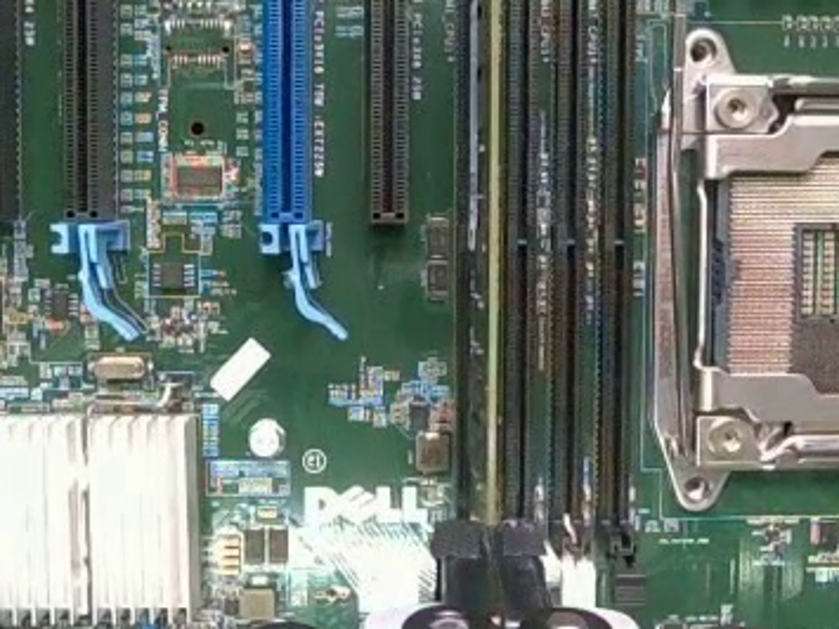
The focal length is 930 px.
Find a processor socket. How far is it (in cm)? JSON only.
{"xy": [823, 223], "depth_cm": 19.8}
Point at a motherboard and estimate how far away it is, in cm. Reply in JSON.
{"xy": [398, 289], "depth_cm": 19.8}
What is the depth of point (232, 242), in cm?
19.7
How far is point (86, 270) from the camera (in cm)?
18.1
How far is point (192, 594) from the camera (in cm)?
19.1
